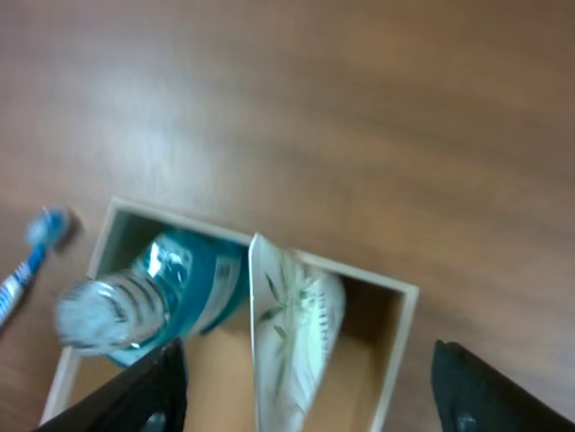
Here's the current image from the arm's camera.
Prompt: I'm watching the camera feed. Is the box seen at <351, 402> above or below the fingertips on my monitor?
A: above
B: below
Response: B

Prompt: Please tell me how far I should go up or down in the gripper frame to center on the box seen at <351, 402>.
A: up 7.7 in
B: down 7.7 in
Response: B

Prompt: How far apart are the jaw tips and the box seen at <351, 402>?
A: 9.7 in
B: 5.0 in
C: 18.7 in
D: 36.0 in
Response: A

